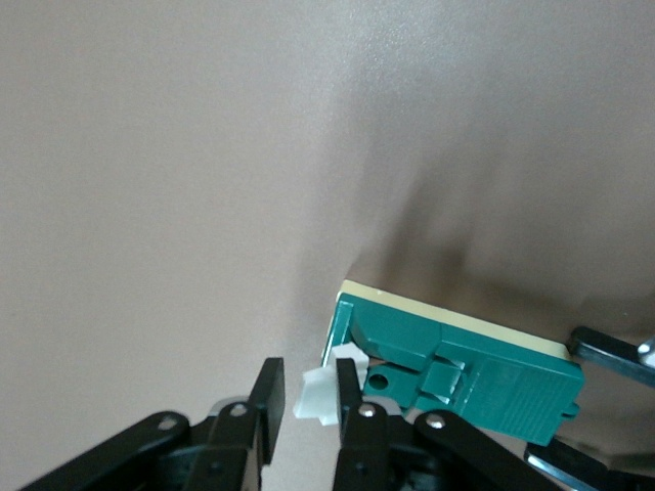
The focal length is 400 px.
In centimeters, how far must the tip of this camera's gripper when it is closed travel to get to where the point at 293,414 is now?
9.9

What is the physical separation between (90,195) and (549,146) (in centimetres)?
24.4

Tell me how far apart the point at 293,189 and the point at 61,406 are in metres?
0.248

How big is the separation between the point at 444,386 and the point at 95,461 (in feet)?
0.474

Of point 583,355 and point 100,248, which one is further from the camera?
point 100,248

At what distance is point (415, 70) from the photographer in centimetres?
17.5

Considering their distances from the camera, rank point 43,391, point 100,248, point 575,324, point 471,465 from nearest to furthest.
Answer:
point 471,465 < point 575,324 < point 100,248 < point 43,391

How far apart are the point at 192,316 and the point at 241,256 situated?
0.054 meters

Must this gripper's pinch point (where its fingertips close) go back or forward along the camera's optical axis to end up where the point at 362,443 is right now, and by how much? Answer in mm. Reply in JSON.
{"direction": "back", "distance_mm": 60}

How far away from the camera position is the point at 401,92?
0.588ft

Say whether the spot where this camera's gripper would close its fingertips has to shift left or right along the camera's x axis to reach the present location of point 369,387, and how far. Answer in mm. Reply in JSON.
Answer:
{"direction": "right", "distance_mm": 29}

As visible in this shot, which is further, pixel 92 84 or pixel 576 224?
pixel 92 84

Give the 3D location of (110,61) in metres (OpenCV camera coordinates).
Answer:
(-0.114, -0.096, 0.203)

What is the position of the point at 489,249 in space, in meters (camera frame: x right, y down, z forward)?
(0.078, 0.001, 0.193)

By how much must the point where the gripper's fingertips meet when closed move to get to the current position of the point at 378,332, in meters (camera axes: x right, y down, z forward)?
(0.032, -0.022, 0.011)

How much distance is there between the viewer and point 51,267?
0.827 feet

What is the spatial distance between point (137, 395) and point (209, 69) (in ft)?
0.717

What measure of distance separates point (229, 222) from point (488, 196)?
0.133m

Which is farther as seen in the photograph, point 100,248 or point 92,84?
point 100,248

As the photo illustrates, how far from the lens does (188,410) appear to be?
10.48 inches

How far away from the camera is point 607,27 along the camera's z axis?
15.6 cm

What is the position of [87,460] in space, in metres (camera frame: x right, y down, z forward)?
(-0.061, 0.054, 0.098)

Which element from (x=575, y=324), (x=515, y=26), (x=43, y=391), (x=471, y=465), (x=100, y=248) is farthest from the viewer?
(x=43, y=391)

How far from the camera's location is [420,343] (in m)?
0.174

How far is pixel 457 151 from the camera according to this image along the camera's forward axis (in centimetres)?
18.2

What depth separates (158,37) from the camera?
194 mm

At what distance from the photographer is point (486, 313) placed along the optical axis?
0.203 m
